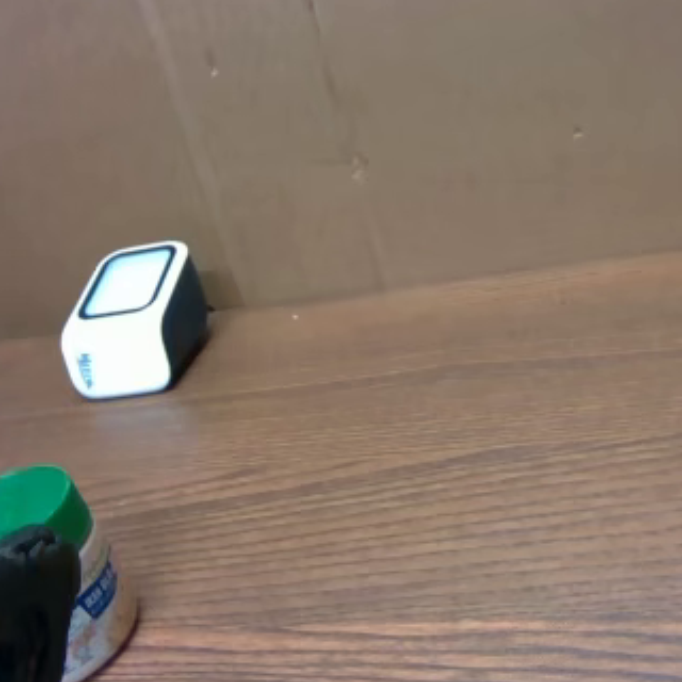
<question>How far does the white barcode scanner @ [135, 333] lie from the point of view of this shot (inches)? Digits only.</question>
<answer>21.4</answer>
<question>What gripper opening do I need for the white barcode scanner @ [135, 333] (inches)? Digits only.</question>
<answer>4.7</answer>
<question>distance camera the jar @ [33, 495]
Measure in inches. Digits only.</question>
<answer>12.3</answer>
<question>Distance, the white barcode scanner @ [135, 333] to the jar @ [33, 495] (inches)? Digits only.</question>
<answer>9.7</answer>
